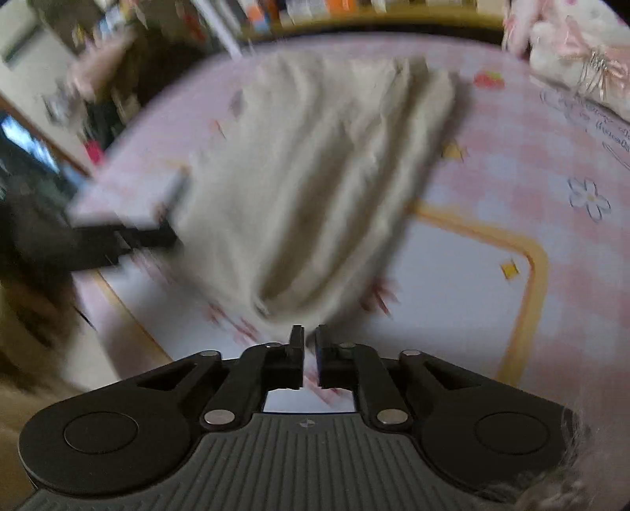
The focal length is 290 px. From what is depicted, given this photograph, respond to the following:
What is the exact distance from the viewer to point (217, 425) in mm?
53

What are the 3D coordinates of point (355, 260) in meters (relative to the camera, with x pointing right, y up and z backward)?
(0.035, 0.001, -0.198)

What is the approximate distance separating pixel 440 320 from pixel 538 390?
83 mm

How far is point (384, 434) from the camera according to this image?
50mm

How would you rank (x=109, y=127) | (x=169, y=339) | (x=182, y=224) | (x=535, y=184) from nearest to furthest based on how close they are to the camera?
(x=535, y=184)
(x=169, y=339)
(x=182, y=224)
(x=109, y=127)

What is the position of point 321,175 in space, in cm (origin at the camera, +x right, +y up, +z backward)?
(1.4, 6.9, -22.8)

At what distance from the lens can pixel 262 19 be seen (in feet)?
1.44

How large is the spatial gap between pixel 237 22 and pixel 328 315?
2.287ft

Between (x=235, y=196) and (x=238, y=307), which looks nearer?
(x=238, y=307)

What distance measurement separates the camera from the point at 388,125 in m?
0.23

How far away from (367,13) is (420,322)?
0.48 meters

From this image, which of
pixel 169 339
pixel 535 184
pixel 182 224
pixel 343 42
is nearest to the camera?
pixel 535 184

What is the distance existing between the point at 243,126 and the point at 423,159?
22.3cm

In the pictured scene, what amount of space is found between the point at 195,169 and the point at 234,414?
13.59 inches

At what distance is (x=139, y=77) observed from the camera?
54.9 cm

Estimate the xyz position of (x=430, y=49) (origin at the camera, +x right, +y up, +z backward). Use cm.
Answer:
(17.5, 29.4, -30.0)

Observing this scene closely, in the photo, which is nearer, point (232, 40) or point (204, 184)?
point (204, 184)

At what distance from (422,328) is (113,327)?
31.6cm

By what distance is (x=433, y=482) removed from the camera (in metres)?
0.04

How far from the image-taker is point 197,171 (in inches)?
13.21

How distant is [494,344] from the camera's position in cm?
14.7

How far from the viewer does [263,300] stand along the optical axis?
17.7cm

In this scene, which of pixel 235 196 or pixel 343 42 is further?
pixel 343 42
